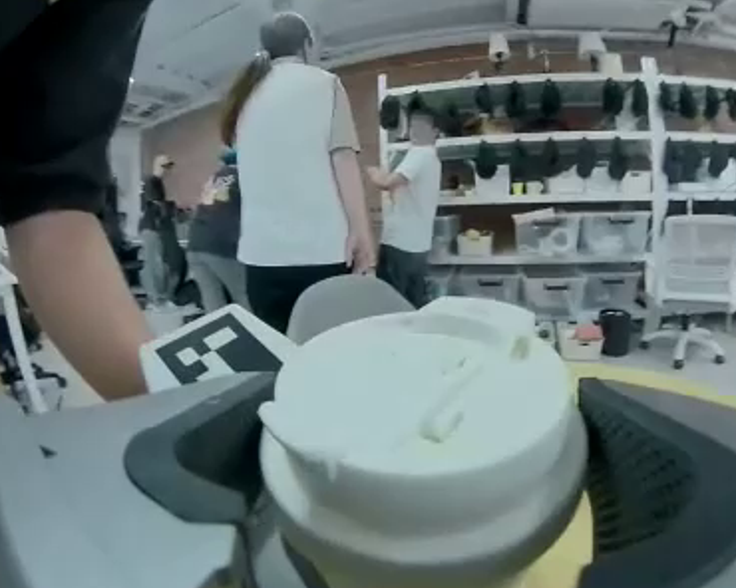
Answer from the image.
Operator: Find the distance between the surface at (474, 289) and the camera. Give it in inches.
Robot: about 83.7 inches
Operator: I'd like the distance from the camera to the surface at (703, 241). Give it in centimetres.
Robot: about 99.5 centimetres
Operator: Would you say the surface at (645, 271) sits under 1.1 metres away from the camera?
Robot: no
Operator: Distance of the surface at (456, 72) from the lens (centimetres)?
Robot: about 223.8 centimetres
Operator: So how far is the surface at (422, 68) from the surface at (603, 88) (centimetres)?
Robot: about 171.5 centimetres
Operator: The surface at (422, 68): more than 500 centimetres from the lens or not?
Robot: no
